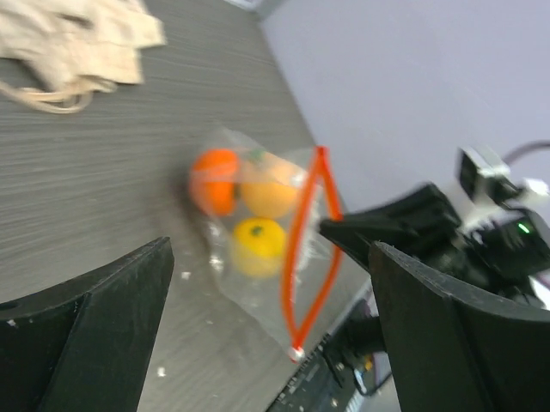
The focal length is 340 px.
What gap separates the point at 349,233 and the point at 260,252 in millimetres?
119

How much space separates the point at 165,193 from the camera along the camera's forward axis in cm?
42.0

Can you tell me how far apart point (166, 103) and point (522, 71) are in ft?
2.175

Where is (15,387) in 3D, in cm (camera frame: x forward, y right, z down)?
(6.3, -4.9, 3.4)

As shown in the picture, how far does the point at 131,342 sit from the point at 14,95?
33.4 cm

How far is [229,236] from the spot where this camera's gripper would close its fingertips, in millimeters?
283

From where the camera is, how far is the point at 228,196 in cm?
39.8

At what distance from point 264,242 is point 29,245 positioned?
9.10 inches

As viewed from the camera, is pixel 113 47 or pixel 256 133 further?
pixel 256 133

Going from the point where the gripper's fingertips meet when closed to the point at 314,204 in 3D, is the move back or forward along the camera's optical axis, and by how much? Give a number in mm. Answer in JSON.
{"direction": "forward", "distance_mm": 159}

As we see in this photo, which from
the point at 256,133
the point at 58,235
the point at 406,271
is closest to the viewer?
the point at 406,271

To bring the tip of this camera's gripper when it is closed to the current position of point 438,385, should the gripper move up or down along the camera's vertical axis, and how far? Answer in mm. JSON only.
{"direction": "down", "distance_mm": 30}

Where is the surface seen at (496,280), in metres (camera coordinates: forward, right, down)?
(0.327, 0.217, 0.072)

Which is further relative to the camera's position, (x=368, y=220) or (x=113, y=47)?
(x=113, y=47)

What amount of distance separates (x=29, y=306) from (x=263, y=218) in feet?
1.112

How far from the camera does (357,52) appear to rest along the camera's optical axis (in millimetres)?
789

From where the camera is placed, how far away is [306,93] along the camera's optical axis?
34.37 inches

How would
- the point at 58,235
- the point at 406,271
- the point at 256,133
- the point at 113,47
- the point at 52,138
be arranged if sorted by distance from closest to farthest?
1. the point at 406,271
2. the point at 58,235
3. the point at 52,138
4. the point at 113,47
5. the point at 256,133

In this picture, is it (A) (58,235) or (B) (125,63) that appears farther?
(B) (125,63)

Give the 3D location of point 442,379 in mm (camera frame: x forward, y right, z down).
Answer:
(86, 43, 44)

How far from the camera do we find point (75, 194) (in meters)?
0.334

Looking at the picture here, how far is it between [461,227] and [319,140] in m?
0.599

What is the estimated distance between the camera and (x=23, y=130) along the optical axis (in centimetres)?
31.9

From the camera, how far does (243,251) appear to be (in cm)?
41.3

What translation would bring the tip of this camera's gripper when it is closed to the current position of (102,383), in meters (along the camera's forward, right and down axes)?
(-0.060, -0.044, 0.030)

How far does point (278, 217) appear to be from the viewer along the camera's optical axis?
0.405m

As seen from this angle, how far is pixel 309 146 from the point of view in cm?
79.9
